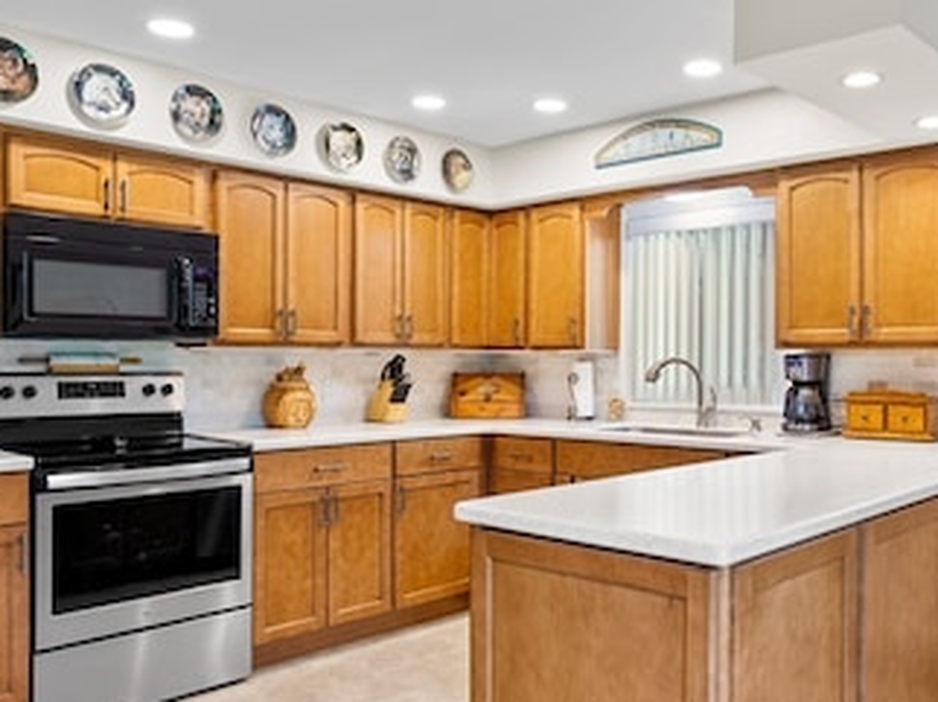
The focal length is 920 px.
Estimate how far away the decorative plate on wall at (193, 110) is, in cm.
381.6
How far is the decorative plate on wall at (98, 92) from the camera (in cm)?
352.5
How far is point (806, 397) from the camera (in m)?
4.172
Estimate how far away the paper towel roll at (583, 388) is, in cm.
506.6
